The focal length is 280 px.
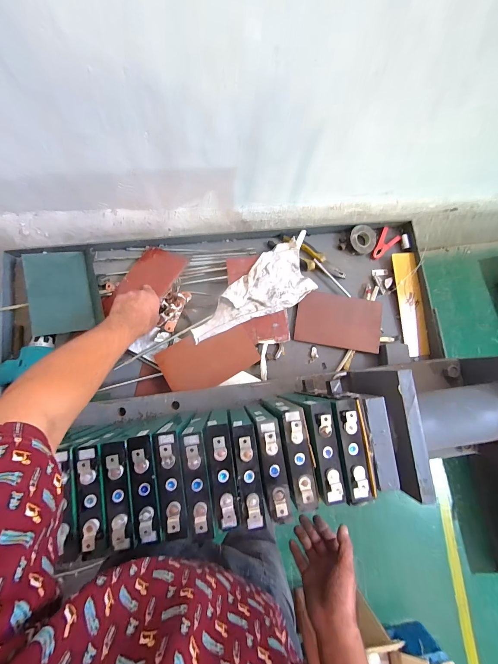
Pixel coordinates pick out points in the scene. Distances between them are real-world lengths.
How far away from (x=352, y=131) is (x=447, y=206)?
0.75 metres

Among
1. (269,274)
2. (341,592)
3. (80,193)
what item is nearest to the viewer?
(341,592)

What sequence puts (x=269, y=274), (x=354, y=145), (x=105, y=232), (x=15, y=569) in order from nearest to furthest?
(x=15, y=569)
(x=269, y=274)
(x=354, y=145)
(x=105, y=232)

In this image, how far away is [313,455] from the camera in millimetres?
389

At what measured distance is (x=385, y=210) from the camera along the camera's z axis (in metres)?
1.39

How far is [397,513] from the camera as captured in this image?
4.485ft

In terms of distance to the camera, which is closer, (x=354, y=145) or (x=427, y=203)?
(x=354, y=145)

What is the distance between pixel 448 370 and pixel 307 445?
1.383ft

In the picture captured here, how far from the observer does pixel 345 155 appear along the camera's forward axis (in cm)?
107.0

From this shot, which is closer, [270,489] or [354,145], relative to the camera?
[270,489]

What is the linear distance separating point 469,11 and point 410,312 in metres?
0.70

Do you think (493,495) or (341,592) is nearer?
(341,592)

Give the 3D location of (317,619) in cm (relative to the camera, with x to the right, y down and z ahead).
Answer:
(10.2, 42.6, 41.6)

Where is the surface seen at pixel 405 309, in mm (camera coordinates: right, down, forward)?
(418, -59, 749)

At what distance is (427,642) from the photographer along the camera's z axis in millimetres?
1173

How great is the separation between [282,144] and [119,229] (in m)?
0.79

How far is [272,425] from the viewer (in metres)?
0.39

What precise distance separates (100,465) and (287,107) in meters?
1.01

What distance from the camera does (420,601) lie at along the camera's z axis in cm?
129.5

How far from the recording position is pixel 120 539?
34.4cm

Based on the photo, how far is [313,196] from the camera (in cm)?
127.3

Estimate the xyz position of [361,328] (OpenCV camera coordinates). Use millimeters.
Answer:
(288, -8, 720)

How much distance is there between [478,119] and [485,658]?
2.40 m
